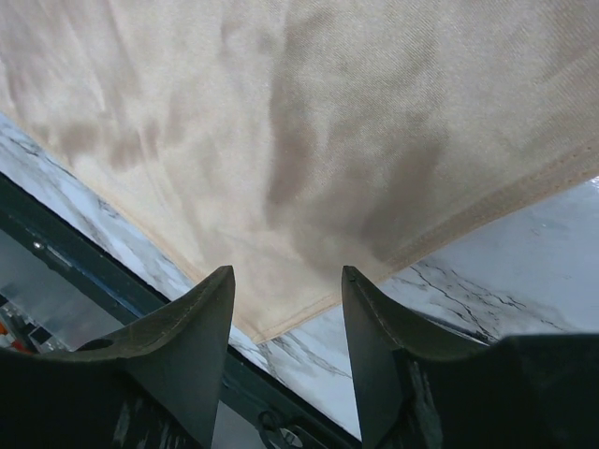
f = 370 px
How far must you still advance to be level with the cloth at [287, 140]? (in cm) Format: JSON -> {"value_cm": 4.1}
